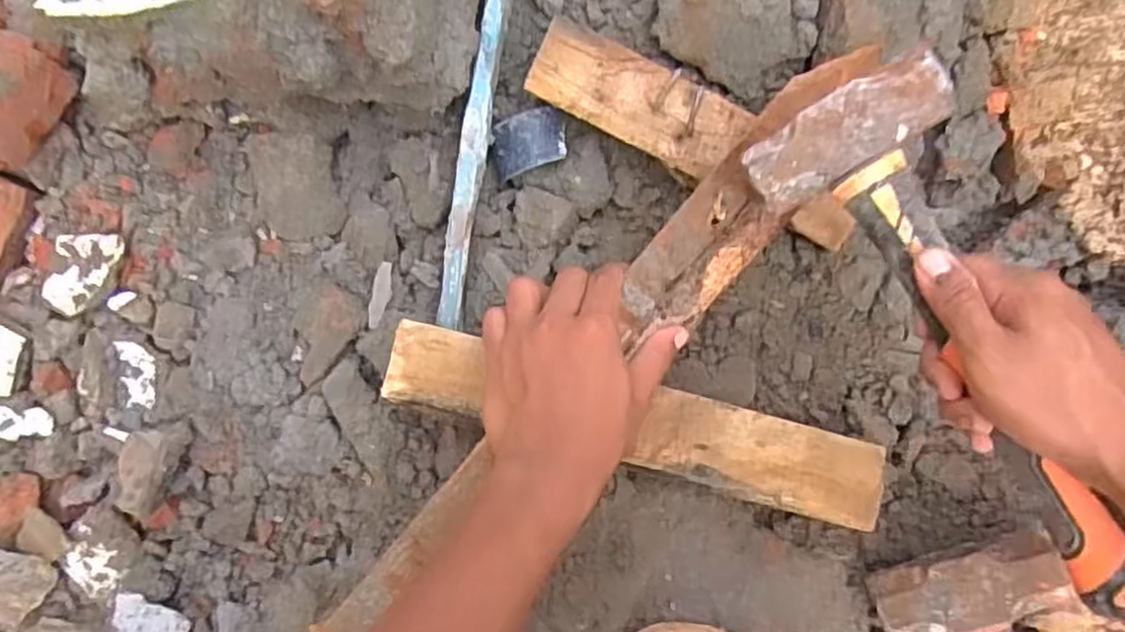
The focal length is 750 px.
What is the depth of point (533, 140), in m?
0.541
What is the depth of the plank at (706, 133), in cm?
53.0
